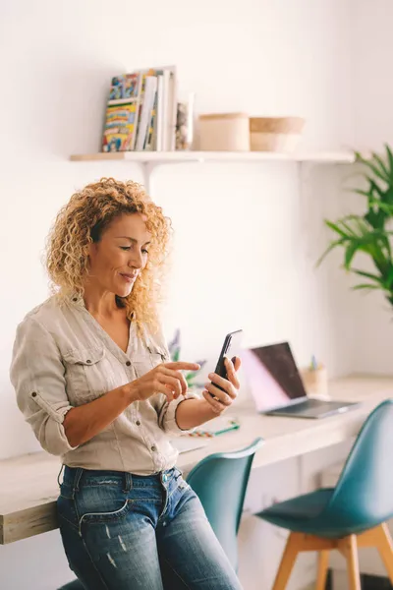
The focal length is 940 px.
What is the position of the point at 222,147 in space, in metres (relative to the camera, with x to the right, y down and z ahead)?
(0.08, -0.47, 2.96)

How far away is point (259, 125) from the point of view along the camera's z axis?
3.08m

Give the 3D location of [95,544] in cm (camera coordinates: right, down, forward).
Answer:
(-19, 48, 182)

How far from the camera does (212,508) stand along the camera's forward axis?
2121mm

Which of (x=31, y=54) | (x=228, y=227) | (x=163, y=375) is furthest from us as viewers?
(x=228, y=227)

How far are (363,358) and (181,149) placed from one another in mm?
1478

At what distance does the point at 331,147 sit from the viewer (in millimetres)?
3756

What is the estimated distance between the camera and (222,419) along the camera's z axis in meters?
2.90

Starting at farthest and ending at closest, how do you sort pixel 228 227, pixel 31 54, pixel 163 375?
pixel 228 227 → pixel 31 54 → pixel 163 375

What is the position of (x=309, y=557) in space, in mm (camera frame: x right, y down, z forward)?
(444, 1026, 3680)

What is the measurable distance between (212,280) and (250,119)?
0.56m

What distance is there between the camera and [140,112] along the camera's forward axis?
2.72 m

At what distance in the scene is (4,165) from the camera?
2500mm

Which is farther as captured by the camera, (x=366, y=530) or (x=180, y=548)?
(x=366, y=530)

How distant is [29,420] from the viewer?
1.84 m

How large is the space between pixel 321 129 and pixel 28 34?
1491 millimetres

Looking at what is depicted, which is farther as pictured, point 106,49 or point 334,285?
point 334,285

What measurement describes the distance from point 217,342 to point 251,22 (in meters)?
1.15

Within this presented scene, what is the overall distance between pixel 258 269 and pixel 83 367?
1.64m

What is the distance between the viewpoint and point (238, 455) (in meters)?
2.11

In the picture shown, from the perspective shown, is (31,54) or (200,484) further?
(31,54)

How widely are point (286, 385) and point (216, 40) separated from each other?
121 centimetres

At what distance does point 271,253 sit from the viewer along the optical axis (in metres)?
3.50
